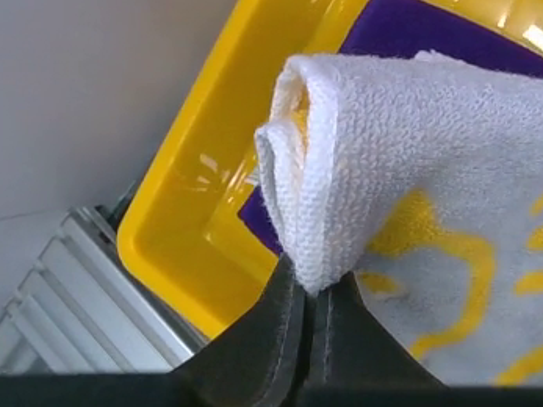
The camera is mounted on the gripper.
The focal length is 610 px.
Could you estimate how far point (x=32, y=320) is from the camera?
Answer: Approximately 0.442 m.
Give me the difference in range between point (x=157, y=198) and point (x=348, y=94), the first being farther.
Answer: Depth difference is 0.198 m.
From where the camera sits, does point (x=539, y=323) lie nearer than point (x=382, y=2)? Answer yes or no.
Answer: Yes.
Does point (x=83, y=183) fall at a range of less than 0.9 m from the camera? Answer yes or no.
Answer: Yes.
Let me check the distance from point (x=157, y=198) to point (x=348, y=94).
Answer: That's roughly 0.211 m.
